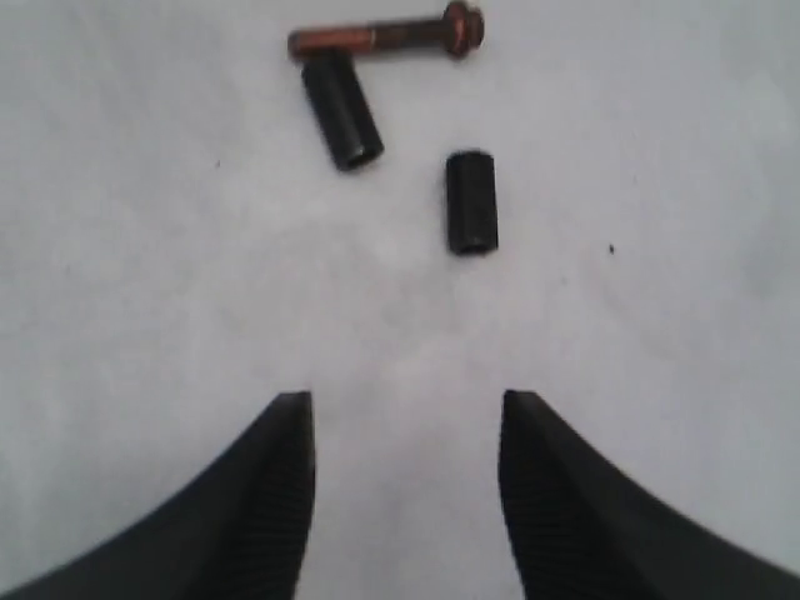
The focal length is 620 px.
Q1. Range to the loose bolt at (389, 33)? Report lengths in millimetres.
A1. ~223 millimetres

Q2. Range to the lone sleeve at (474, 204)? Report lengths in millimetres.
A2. ~221 millimetres

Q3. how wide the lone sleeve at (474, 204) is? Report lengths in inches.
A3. ~0.7 inches

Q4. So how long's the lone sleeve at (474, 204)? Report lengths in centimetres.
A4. ~3.8 centimetres

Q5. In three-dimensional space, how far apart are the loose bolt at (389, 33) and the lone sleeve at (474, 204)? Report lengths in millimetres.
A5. ~69 millimetres

